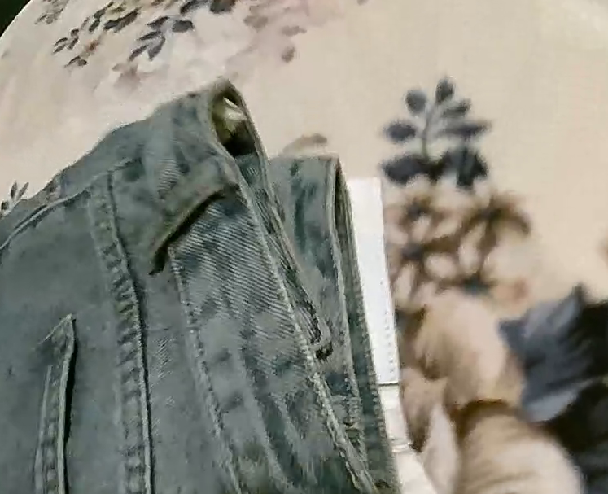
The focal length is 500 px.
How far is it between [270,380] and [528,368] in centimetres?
11.0

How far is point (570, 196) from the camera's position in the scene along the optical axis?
21.2cm

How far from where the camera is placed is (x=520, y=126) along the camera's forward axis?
9.45 inches

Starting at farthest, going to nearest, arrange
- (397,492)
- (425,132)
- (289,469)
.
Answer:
(425,132) > (397,492) > (289,469)

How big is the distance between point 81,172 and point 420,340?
0.179 meters

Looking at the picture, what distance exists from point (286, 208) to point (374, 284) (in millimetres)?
52

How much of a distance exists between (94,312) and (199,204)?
0.065 m

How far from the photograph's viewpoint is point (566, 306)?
7.47 inches

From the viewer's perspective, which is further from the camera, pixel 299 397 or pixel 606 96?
pixel 606 96

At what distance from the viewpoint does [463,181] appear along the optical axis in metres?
0.237

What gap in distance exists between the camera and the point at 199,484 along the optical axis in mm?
139

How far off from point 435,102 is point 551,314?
0.135 m

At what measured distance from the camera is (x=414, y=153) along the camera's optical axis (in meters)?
0.256

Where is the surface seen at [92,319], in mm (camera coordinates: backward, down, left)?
(-194, 26, 87)

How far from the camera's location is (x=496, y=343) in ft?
0.638

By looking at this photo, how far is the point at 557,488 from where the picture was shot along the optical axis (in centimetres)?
15.7

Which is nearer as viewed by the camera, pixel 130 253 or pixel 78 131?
pixel 130 253

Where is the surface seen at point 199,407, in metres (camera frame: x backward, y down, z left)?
(-0.150, 0.050, 0.033)

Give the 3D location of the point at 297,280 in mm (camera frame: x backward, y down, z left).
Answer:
(-159, 11, 2)

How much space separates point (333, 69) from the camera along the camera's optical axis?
0.312 meters

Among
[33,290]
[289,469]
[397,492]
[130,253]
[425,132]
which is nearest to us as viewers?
[289,469]

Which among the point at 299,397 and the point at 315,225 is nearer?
the point at 299,397

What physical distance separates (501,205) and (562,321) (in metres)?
0.063
